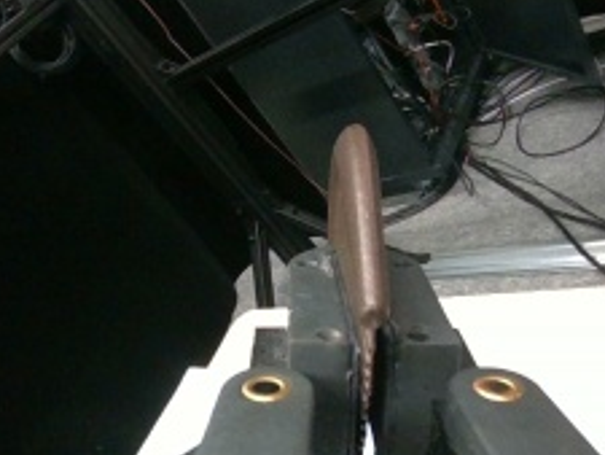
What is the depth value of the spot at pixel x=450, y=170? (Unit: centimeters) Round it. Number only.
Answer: 168
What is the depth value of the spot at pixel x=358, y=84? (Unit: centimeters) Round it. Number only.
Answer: 154
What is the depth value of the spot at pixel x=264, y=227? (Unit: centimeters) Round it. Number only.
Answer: 160
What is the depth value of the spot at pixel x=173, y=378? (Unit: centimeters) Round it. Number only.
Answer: 149
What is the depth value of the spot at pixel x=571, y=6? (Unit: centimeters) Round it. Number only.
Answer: 146
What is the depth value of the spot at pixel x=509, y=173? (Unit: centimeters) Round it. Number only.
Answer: 159
